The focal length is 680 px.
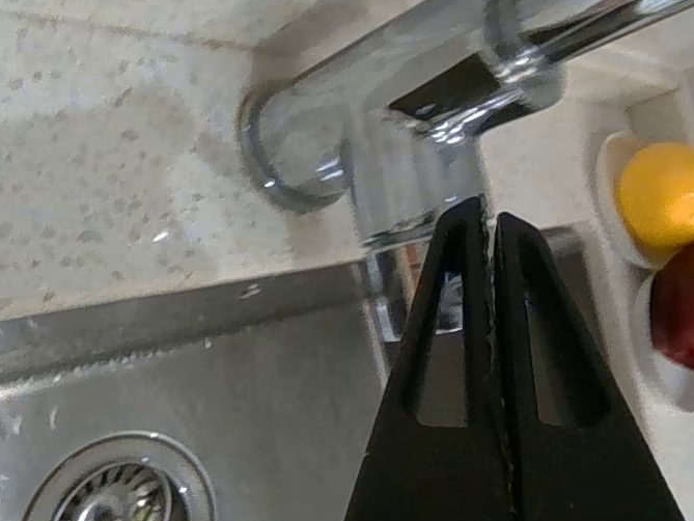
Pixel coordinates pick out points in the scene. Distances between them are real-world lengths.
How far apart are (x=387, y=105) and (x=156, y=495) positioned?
0.316m

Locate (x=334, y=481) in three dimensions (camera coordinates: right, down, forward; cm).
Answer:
(-0.8, 17.1, 52.8)

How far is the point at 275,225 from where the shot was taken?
26.5 centimetres

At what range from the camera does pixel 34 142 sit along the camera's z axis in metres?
0.207

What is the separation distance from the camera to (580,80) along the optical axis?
17.24 inches

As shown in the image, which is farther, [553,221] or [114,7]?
[553,221]

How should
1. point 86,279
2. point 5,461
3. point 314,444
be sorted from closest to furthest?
point 86,279 < point 5,461 < point 314,444

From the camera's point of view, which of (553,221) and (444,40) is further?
(553,221)

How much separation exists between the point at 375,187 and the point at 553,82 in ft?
0.227

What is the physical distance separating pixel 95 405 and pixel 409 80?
0.300 metres

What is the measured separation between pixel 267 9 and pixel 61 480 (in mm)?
295

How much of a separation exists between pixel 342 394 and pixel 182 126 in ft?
1.147

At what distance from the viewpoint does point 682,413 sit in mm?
485

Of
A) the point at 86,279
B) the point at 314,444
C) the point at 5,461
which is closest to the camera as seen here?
the point at 86,279

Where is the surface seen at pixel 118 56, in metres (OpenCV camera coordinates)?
(-0.076, -0.068, 0.233)

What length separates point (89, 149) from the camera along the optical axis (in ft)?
0.719

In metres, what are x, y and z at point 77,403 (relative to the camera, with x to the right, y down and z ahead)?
(-0.157, 0.084, 0.415)

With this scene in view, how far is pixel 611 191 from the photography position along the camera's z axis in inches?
18.46

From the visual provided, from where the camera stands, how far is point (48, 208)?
0.206 meters

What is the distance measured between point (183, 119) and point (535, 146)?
0.828ft

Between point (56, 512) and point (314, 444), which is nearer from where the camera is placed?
point (56, 512)

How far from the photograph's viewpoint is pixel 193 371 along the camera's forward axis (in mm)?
470

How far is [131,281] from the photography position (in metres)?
0.219
